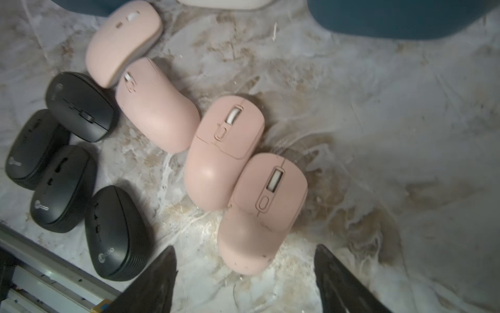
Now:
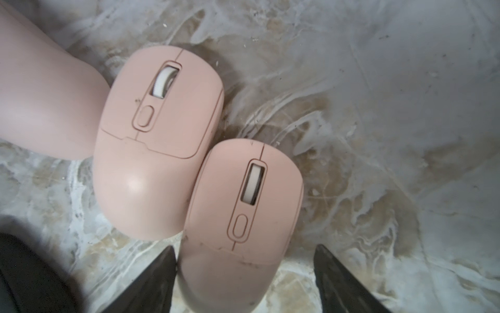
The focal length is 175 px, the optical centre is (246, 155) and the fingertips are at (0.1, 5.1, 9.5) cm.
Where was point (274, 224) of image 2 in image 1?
[285, 206]
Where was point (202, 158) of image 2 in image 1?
[246, 161]
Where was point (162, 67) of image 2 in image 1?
[232, 108]
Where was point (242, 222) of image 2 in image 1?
[265, 200]
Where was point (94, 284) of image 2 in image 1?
[163, 234]
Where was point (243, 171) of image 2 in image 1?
[269, 172]
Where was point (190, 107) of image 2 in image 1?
[245, 131]
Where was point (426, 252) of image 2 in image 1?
[406, 265]
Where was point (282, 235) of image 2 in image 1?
[289, 215]
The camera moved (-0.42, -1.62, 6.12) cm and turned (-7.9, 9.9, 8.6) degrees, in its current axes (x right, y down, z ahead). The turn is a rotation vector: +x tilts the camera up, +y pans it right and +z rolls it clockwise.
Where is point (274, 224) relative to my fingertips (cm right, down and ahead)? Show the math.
Same point in image 1: (285, 206)
Lens distortion: small
With the camera's turn undone = (285, 206) rotated by (7.9, -9.9, -8.6) degrees = (259, 176)
Shift in y = 176 − 224 = -48 px
Pixels from centre = 176 − 155 = 21 px
Depth = (focal length × move down − pixels from centre × move ahead) / shift = (175 × (-1.62) − 21 × 6.12) / (-48) = (-283.5 − 128.52) / (-48) = -412.02 / (-48) = 8.6 cm
Right of the camera ≈ 1.4 cm
Down from the camera ≈ 3.1 cm
From the fingertips = (right, down, depth) − fingertips = (1.4, 3.1, 8.6) − (0.1, 5.1, 9.5) = (1.3, -2.0, -0.9) cm
Would closing now pinch that exact spot? no
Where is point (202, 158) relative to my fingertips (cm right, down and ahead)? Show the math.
Same point in image 1: (246, 161)
Lens distortion: small
With the camera's turn undone = (246, 161) rotated by (7.9, -9.9, -8.6) degrees = (215, 139)
Shift in y = 139 − 158 = -19 px
Pixels from centre = 139 − 155 = -16 px
Depth = (focal length × move down − pixels from centre × move ahead) / shift = (175 × (-1.62) − (-16) × 6.12) / (-19) = (-283.5 − (-97.92)) / (-19) = -185.58 / (-19) = 9.8 cm
Right of the camera = (x − centre x) × depth / focal length = (202 − 246) × 9.8 / 175 = -2.5 cm
Down from the camera = (y − centre y) × depth / focal length = (158 − 155) × 9.8 / 175 = 0.2 cm
From the fingertips = (right, down, depth) − fingertips = (-2.5, 0.2, 9.8) − (0.1, 5.1, 9.5) = (-2.6, -4.9, 0.3) cm
Would closing now pinch that exact spot? no
